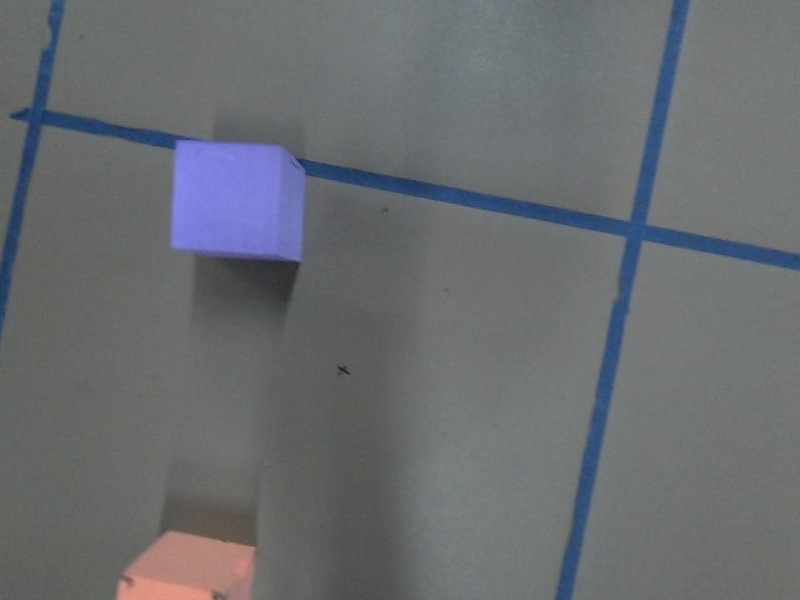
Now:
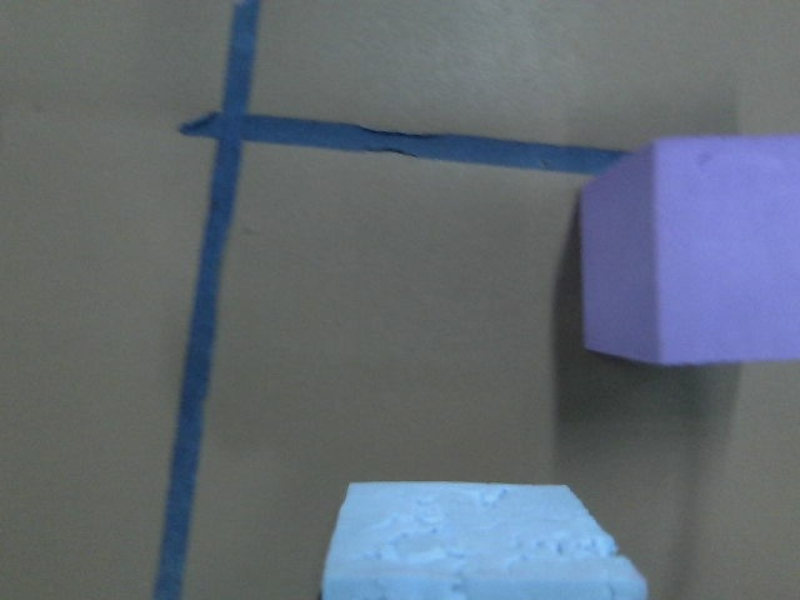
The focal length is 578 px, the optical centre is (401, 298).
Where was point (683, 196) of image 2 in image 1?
[188, 168]
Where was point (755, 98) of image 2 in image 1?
[324, 119]
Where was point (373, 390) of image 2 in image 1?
[97, 267]
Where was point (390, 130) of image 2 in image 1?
[118, 124]
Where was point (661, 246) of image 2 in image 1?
[180, 192]
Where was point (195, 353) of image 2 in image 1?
[8, 239]
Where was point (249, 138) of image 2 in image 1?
[45, 123]
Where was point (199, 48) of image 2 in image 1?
[23, 72]
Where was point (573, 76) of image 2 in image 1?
[220, 100]
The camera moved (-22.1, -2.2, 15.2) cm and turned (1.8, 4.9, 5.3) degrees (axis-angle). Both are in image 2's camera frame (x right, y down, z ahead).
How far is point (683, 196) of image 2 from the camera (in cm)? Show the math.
Match in image 1: (188, 168)
Lens distortion: small
Without the rotation = (188, 168) rotated by (-1.8, -4.9, -5.3) degrees = (121, 206)
Disparity in x = 121 - 683 = -562 px
Pixels from centre = 121 - 401 = -280 px
Depth = (focal length * move right - pixels from centre * move ahead) / disparity = (578 * (-22.1) - (-280) * 15.2) / (-562) = (-12773.8 - (-4256)) / (-562) = -8517.8 / (-562) = 15.2 cm
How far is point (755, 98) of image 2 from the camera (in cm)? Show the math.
Match in image 1: (324, 119)
Lens distortion: small
Without the rotation = (324, 119) rotated by (-1.8, -4.9, -5.3) degrees = (258, 146)
Disparity in x = 258 - 755 = -497 px
Pixels from centre = 258 - 401 = -143 px
Depth = (focal length * move right - pixels from centre * move ahead) / disparity = (578 * (-22.1) - (-143) * 15.2) / (-497) = (-12773.8 - (-2173.6)) / (-497) = -10600.2 / (-497) = 21.3 cm
